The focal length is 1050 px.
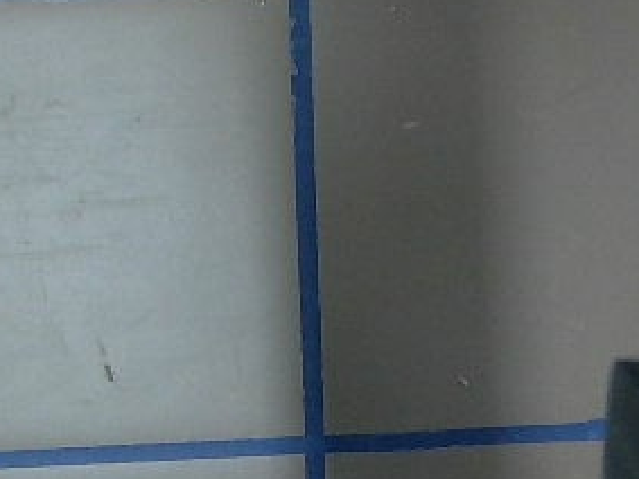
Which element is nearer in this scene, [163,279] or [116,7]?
[116,7]

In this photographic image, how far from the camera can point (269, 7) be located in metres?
0.479

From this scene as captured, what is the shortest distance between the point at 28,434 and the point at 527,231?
26.2 centimetres

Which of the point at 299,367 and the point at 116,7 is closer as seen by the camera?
the point at 116,7

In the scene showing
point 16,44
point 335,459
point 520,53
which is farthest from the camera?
point 335,459

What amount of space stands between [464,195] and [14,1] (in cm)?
23.2

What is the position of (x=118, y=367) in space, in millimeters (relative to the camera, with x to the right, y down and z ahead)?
(-98, 62, 512)

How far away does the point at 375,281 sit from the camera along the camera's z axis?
51.7 centimetres

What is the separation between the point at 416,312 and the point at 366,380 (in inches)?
1.63

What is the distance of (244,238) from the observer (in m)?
0.504

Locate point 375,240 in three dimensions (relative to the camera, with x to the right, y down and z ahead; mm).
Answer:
(27, 0, 512)

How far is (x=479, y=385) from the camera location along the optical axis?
1.752ft

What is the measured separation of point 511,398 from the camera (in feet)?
1.763

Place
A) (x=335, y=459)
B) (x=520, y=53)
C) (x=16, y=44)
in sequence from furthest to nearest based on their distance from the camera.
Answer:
(x=335, y=459) → (x=520, y=53) → (x=16, y=44)

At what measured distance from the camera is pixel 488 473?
1.786ft

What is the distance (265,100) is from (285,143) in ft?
0.074

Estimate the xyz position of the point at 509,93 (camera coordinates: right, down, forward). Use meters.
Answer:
(0.089, -0.069, 0.505)

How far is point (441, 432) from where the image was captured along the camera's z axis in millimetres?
537

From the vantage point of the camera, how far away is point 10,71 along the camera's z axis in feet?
1.552

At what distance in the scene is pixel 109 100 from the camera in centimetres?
48.2

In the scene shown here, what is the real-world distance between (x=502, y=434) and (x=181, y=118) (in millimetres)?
222

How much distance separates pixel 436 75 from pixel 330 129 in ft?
0.184

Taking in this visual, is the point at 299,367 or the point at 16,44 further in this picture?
the point at 299,367
